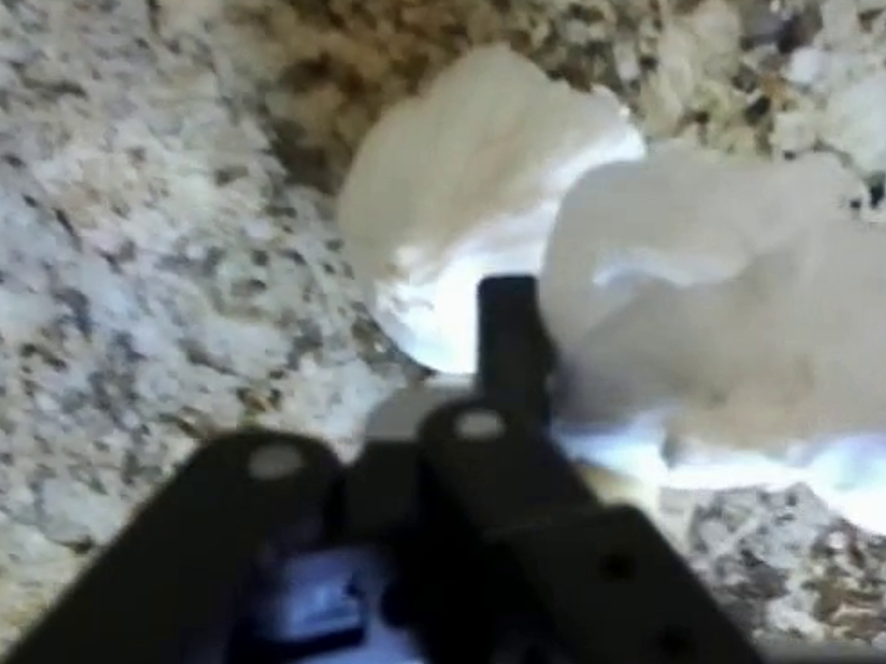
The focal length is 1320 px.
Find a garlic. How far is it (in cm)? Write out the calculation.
Location: (475, 154)
Opposite edges: (372, 313), (553, 81)
Size in the image = √((553 − 372)² + (313 − 81)²) = 294 px
True size ≈ 5.3 cm
Depth = focal length × true size ÷ size in the image = 1320 × 5.3 ÷ 294 = 23.8 cm
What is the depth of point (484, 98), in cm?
23.5
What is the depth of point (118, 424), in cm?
29.6
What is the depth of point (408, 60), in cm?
25.8
